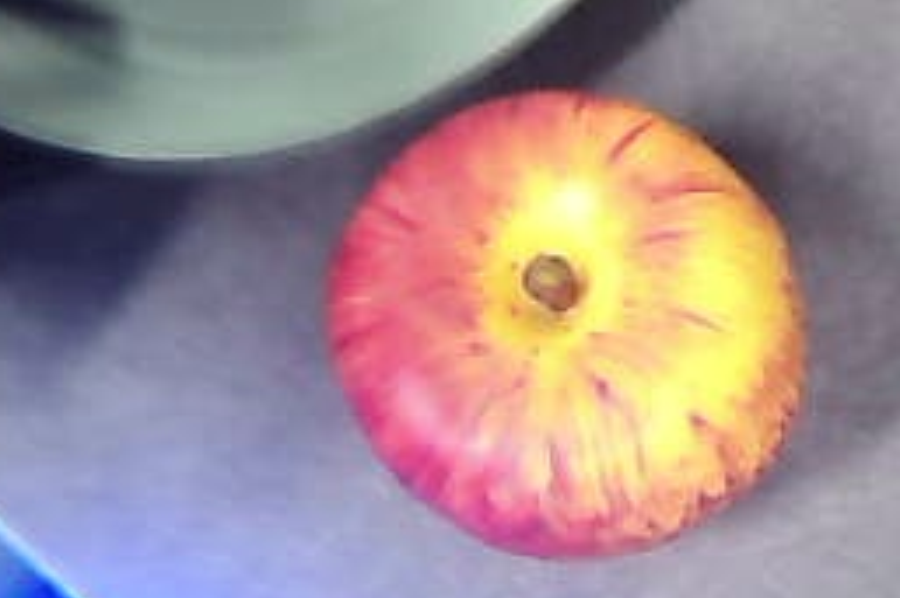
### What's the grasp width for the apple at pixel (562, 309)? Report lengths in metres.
0.070 metres

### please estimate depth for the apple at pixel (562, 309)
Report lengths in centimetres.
Estimated at 22.5 centimetres.

